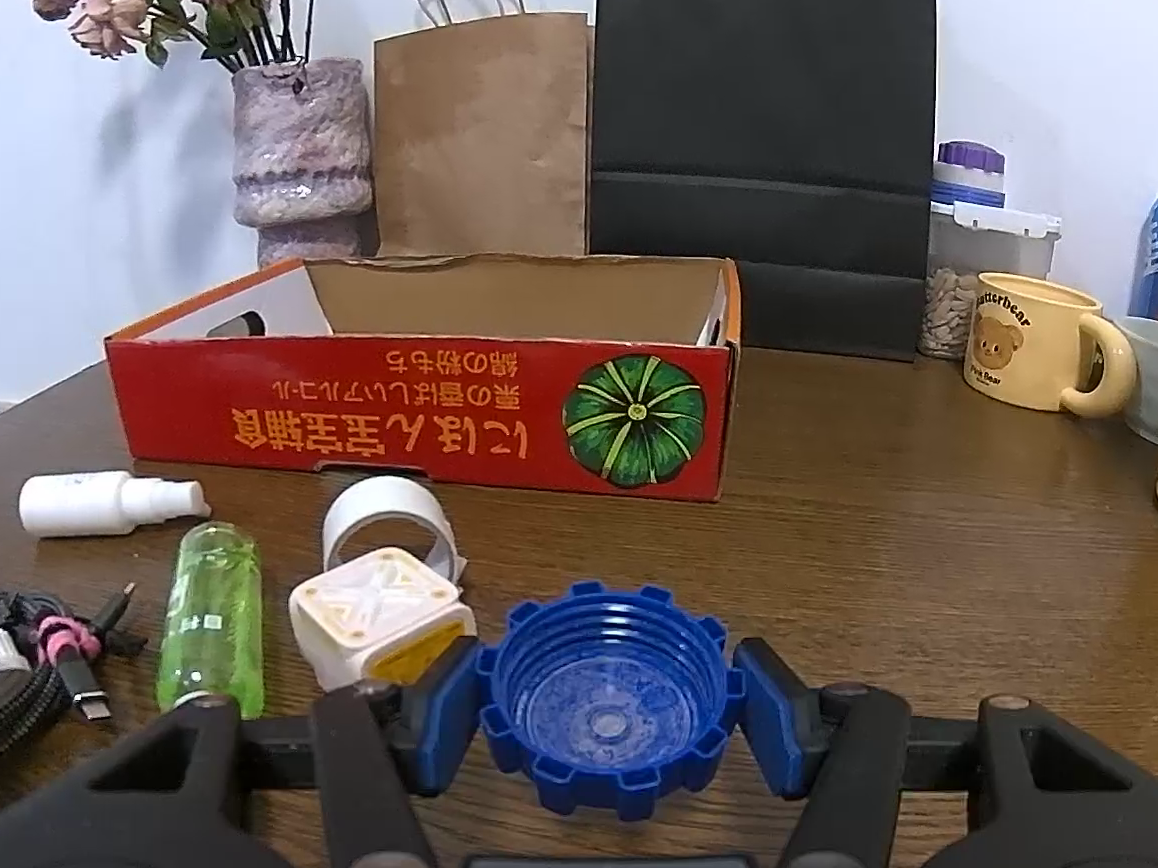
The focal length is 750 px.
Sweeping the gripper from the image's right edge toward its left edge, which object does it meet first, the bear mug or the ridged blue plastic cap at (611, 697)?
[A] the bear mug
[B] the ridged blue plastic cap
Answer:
A
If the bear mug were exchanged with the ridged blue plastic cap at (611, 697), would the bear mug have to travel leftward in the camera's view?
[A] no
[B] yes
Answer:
B
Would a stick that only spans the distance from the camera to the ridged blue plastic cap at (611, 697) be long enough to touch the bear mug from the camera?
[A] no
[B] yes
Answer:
A
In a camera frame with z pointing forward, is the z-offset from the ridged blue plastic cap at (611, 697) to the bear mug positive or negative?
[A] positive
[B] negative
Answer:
A
